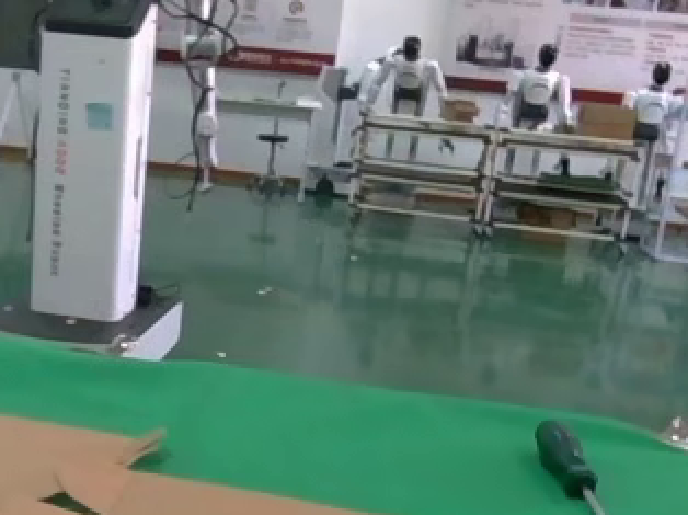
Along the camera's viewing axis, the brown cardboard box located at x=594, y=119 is 599.8 centimetres out.
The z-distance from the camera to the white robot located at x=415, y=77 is 621.4 centimetres.
